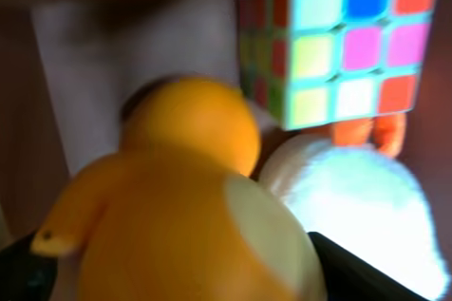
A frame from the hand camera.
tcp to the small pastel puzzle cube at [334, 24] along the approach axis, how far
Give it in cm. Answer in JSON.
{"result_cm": 5}

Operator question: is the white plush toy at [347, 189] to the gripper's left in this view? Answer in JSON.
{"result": false}

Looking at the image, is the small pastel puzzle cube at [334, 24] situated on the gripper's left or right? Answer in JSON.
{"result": "right"}

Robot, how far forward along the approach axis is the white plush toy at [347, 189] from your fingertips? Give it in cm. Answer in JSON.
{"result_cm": 4}

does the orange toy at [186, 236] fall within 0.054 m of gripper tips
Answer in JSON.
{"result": true}

